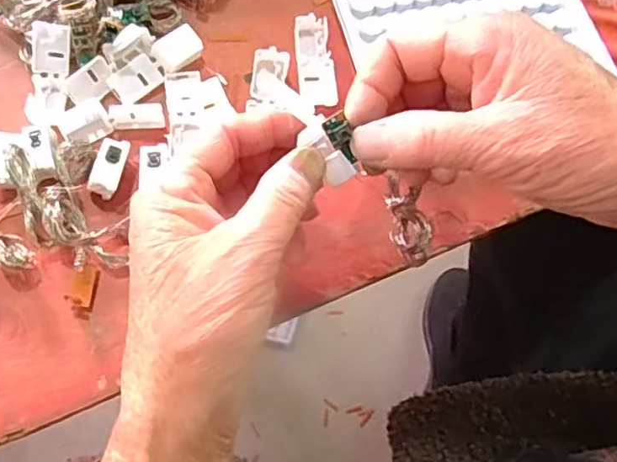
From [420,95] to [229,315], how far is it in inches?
4.95

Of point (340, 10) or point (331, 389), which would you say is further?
point (331, 389)

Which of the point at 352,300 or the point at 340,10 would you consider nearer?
the point at 340,10

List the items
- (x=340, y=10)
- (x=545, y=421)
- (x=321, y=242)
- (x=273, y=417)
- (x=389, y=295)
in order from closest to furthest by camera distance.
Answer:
(x=321, y=242)
(x=340, y=10)
(x=545, y=421)
(x=273, y=417)
(x=389, y=295)

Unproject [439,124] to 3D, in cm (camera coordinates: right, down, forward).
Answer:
(4.5, -3.9, 22.7)

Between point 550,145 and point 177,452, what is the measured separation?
15.9 cm

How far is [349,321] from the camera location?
847mm

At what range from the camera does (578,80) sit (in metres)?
0.220

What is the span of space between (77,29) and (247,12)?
101mm

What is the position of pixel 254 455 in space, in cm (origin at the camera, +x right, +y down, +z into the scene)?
(-7.0, 27.3, 76.2)

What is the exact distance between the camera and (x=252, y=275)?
21.0 centimetres

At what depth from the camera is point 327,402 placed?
0.810 m

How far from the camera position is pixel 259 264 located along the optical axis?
21.3cm

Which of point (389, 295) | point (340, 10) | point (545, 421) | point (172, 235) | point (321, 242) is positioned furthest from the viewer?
point (389, 295)

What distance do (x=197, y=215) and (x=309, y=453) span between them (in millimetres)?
632

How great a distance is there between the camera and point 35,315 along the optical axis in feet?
0.906

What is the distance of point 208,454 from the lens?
0.216 meters

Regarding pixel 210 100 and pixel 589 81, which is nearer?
pixel 589 81

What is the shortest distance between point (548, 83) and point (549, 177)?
0.105 ft

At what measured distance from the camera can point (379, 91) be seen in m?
0.247

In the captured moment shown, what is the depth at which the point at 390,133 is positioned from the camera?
0.235 meters

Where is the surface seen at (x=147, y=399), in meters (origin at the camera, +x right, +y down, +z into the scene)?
(-0.053, 0.055, 0.197)

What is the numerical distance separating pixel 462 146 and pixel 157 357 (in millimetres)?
127
